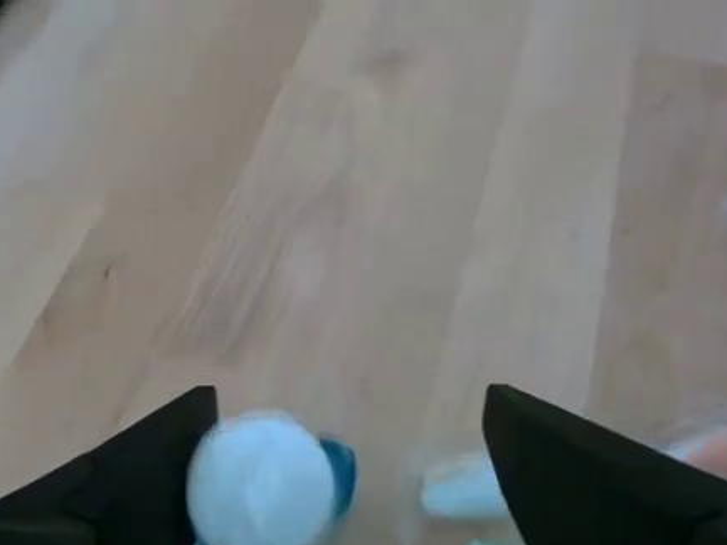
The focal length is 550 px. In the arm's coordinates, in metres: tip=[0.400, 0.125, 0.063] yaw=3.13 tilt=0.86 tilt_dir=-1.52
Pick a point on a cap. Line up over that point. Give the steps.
Cap: pixel (258, 490)
Where the gripper would land: (347, 473)
Gap right in the image ≈ -0.014 m
Gap up in the image ≈ -0.021 m
Image right, in the arm's axes = (cos(yaw), sin(yaw)) = (cos(3.13), sin(3.13)) = (-1.000, 0.012)
Image up, in the arm's axes = (-sin(yaw), cos(yaw)) = (-0.012, -1.000)
Move = gap right * image right + gap up * image up = -0.014 * (-1.000, 0.012) + (-0.021) * (-0.012, -1.000) = (0.014, 0.021) m
Goal = tip + move = (0.400, 0.125) + (0.014, 0.021) = (0.414, 0.146) m
Distance to move = sqrt(0.014^2 + 0.021^2) = 0.025 m
Lined up before the move (within 0.02 m)? 0.025 >= 0.02, so no
